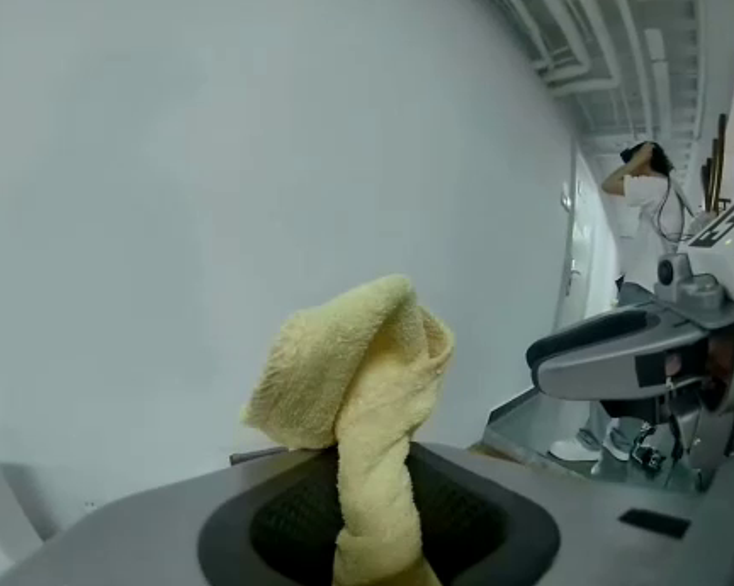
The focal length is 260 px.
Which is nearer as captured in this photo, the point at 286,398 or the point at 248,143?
the point at 286,398

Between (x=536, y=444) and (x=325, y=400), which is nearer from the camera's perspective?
(x=325, y=400)

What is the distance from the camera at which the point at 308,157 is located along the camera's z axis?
0.586 metres

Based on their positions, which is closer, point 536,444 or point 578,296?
point 536,444

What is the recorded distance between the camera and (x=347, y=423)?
0.076 m

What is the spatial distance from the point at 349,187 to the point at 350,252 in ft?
0.561

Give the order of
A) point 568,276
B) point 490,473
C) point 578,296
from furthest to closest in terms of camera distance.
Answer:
point 578,296 → point 568,276 → point 490,473

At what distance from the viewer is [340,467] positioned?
0.074 metres

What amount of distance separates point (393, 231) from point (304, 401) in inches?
28.49

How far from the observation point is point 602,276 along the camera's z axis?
2638mm

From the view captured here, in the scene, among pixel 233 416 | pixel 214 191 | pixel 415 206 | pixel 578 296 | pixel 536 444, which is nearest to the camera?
pixel 214 191

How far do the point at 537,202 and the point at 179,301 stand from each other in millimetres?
1693

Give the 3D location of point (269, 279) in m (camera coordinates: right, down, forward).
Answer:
(-0.225, -0.033, 0.576)

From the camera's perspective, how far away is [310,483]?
0.215 ft

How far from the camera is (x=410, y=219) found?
786 mm

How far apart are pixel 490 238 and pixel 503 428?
1.080 meters

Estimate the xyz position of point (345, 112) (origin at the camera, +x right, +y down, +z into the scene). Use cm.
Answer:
(-5.8, -48.1, 61.9)

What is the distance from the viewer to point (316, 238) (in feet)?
2.063

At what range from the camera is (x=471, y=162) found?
92.5 cm

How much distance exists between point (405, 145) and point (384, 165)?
113 millimetres

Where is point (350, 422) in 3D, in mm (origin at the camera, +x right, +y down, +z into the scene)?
(-5, 41, 75)

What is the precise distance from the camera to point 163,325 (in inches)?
17.84

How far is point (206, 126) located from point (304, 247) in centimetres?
34.7
